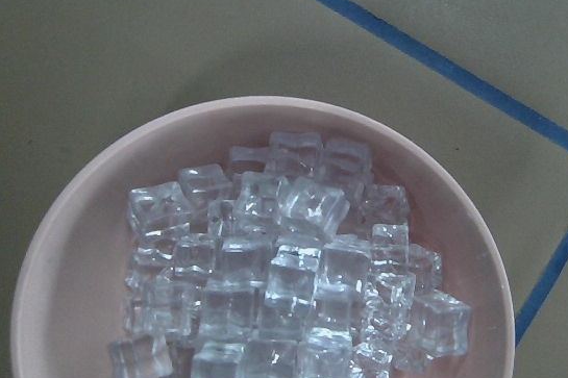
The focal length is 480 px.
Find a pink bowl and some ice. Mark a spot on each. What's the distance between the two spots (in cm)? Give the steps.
Pink bowl: pixel (67, 307), depth: about 21.7 cm
Ice: pixel (141, 359), depth: about 24.1 cm
Offset in the image plane: about 4.1 cm
Depth offset = 24.1 - 21.7 = 2.4 cm
Total distance = sqrt(offset in the image plane^2 + depth offset^2) = sqrt(4.1^2 + 2.4^2) = 4.8 cm
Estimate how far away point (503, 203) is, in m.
0.293
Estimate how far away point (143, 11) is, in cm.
27.9
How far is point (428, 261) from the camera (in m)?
0.241
